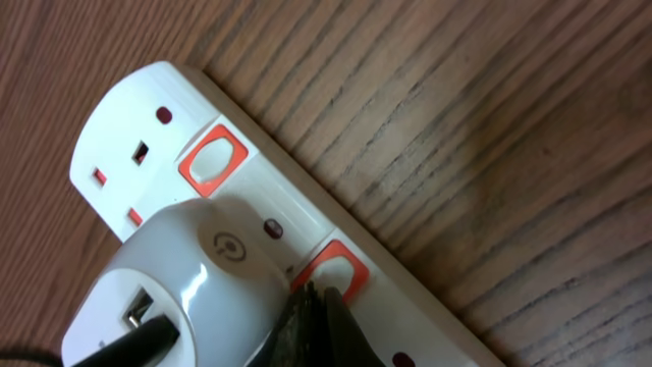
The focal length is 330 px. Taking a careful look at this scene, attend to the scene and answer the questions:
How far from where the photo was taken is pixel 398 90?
10.9 centimetres

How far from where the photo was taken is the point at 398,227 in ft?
0.380

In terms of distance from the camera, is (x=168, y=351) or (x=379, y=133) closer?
(x=168, y=351)

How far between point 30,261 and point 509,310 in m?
0.249

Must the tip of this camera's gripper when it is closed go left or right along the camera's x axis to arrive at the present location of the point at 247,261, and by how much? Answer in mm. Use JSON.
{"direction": "left", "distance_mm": 19}

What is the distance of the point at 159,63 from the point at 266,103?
40 mm

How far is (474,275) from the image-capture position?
10.9 centimetres

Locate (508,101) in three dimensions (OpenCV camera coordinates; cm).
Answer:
(5.6, -2.4, 9.9)

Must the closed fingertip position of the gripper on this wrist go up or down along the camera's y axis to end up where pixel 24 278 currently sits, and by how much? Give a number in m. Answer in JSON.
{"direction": "down", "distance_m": 0.023}

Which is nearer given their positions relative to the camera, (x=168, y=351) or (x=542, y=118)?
(x=168, y=351)

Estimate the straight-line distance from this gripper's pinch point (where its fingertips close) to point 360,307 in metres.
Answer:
0.014

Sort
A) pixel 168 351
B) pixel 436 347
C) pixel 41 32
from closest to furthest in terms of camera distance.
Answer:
pixel 168 351, pixel 436 347, pixel 41 32

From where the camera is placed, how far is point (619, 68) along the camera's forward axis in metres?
0.089

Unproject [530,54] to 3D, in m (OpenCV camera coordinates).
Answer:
(0.060, -0.037, 0.095)

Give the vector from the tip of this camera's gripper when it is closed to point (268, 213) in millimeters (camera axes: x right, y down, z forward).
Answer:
(-17, -25, 10)

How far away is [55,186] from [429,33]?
7.77 inches

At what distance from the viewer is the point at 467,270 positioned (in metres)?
0.110

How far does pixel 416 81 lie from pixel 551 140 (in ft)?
0.143

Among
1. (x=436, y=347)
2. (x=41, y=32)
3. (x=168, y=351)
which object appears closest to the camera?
(x=168, y=351)

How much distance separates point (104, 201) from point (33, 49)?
0.344 feet

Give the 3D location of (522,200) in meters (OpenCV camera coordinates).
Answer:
(0.061, 0.006, 0.101)

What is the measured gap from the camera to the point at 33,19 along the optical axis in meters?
0.163

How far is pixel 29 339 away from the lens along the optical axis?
0.671ft

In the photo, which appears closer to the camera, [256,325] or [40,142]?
[256,325]

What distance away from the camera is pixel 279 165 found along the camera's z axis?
11.1 centimetres

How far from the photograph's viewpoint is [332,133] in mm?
119

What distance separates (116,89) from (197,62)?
3.2 centimetres
